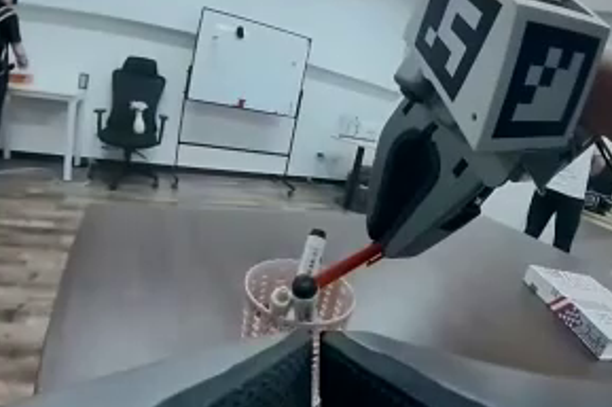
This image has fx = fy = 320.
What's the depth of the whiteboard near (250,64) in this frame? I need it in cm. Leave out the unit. 309.7
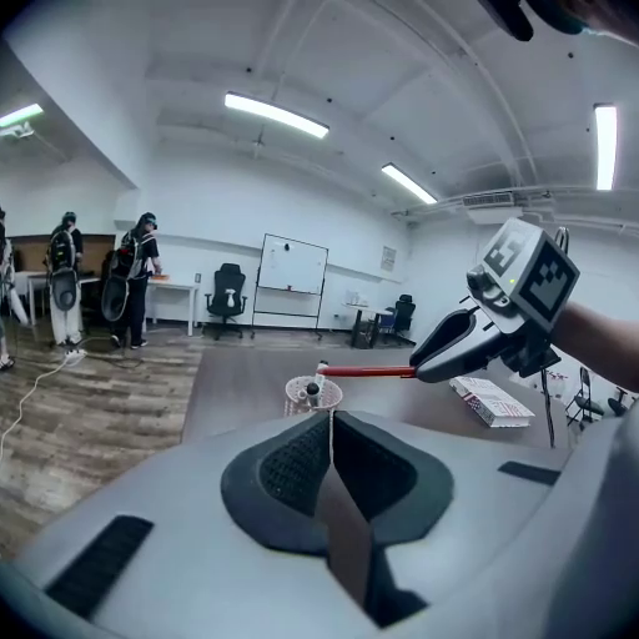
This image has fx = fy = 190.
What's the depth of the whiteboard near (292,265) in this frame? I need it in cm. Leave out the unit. 318.5
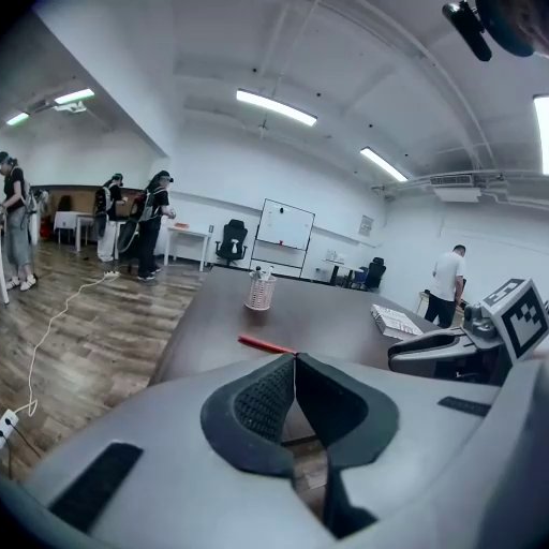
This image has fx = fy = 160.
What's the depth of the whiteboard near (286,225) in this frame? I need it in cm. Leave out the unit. 348.2
